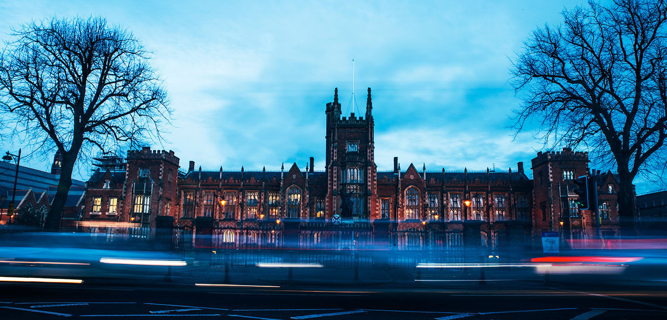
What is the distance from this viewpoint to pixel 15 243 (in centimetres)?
1307

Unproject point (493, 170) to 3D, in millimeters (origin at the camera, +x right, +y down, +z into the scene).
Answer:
(23304, 1519, 57000)

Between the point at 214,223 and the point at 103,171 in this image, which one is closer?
the point at 214,223

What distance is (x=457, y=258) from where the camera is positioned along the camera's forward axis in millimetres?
21031

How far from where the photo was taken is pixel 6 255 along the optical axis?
38.8 feet

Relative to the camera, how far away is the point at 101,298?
9.50 metres

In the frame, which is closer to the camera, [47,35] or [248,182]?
[47,35]

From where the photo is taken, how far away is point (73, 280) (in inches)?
485

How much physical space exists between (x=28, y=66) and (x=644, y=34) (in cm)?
2706

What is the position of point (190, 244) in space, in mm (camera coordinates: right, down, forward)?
(-9905, 5825, 27047)

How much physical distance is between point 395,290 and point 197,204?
44476mm

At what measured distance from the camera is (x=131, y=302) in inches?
357

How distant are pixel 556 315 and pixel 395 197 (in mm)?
42893

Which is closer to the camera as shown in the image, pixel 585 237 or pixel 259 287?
pixel 259 287

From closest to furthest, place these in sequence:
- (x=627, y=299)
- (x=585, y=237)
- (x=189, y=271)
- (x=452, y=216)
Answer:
(x=627, y=299), (x=189, y=271), (x=585, y=237), (x=452, y=216)

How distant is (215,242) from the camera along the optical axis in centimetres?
3125

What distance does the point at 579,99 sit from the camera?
55.2 feet

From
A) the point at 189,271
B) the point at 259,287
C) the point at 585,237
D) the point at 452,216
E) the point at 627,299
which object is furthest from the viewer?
the point at 452,216

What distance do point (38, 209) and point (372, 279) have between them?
61.5 meters

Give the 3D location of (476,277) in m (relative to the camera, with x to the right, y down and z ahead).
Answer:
(6.32, 5.20, 17.31)

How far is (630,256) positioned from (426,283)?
20.6 feet

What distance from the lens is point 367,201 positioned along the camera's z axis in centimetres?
4650

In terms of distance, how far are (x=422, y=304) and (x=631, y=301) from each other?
5.52 metres
